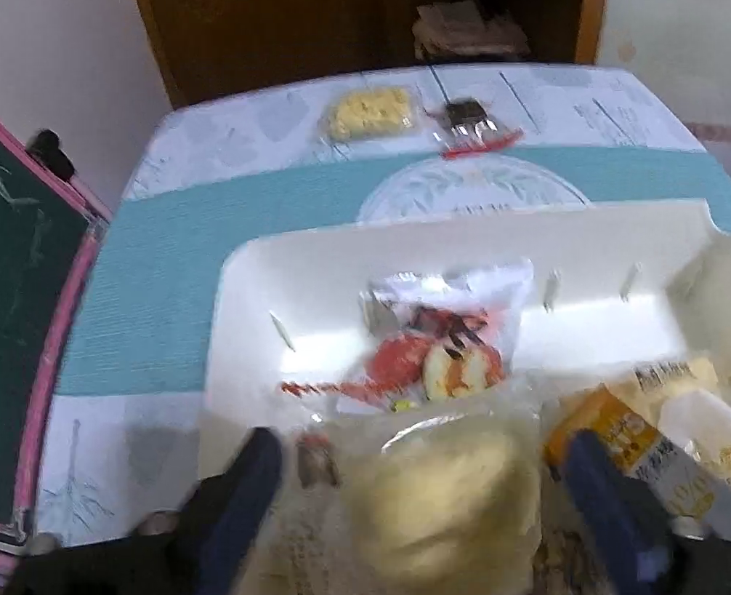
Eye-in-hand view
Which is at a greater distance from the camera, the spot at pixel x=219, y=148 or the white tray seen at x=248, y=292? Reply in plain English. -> Checking the spot at pixel x=219, y=148 against the white tray seen at x=248, y=292, the farther from the camera turns out to be the spot at pixel x=219, y=148.
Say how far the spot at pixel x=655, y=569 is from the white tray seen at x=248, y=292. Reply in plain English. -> Going straight from the spot at pixel x=655, y=569 to the white tray seen at x=248, y=292 covers 218 millimetres.
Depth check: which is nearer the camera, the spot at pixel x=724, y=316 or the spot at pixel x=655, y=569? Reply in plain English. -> For the spot at pixel x=724, y=316 versus the spot at pixel x=655, y=569, closer to the camera is the spot at pixel x=655, y=569.
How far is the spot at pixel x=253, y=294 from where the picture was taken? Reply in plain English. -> The scene depth at the spot at pixel x=253, y=294 is 240 millimetres.
